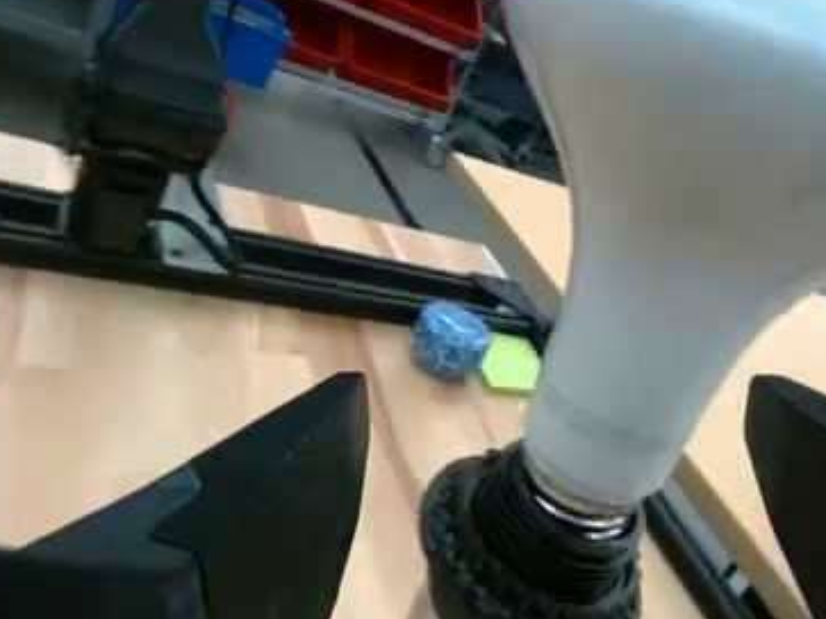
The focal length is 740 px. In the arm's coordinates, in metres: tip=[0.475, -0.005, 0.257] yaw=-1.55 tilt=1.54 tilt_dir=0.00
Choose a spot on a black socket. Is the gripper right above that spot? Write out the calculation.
Black socket: at (517, 540)
Spot straight below the gripper: (557, 396)
Error right in the picture ~ 0.011 m (as if seen from straight overhead; perspective puts the point's pixel left of the landing spot)
Error up in the picture ~ 0.012 m (as if seen from straight overhead; perspective puts the point's pixel below the landing spot)
Picture right, in the arm's axes = (cos(yaw), sin(yaw)) = (cos(-1.55), sin(-1.55)) = (0.021, -1.000)
Picture up, in the arm's axes = (-sin(yaw), cos(yaw)) = (1.000, 0.021)
Move = error right * picture right + error up * picture up = 0.011 * (0.021, -1.000) + 0.012 * (1.000, 0.021) = (0.012, -0.011) m
Target = tip + move = (0.475, -0.005) + (0.012, -0.011) = (0.487, -0.016) m
Distance to move = sqrt(0.012**2 + (-0.011)**2) = 0.016 m
Lined up (within 0.02 m)? 0.016 < 0.02, so yes
